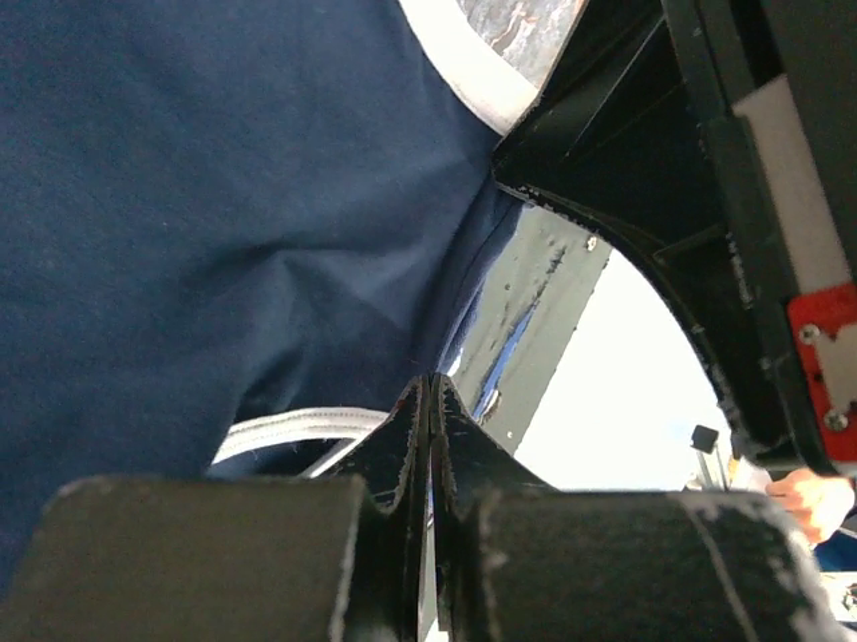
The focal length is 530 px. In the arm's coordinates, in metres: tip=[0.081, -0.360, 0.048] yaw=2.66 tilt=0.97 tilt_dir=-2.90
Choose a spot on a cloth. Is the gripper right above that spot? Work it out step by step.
Cloth: at (257, 217)
Going straight down, the gripper lands at: (366, 364)
Error right in the image ≈ -0.032 m
Error up in the image ≈ 0.049 m
Image right, in the arm's axes = (cos(yaw), sin(yaw)) = (cos(2.66), sin(2.66)) = (-0.886, 0.463)
Image up, in the arm's axes = (-sin(yaw), cos(yaw)) = (-0.463, -0.886)
Move = error right × image right + error up × image up = -0.032 × (-0.886, 0.463) + 0.049 × (-0.463, -0.886) = (0.006, -0.058) m
New position = tip + move = (0.081, -0.360) + (0.006, -0.058) = (0.087, -0.418) m
Distance to move = √(0.006² + (-0.058)²) = 0.058 m
Lined up (within 0.02 m)? 0.058 ≥ 0.02, so no
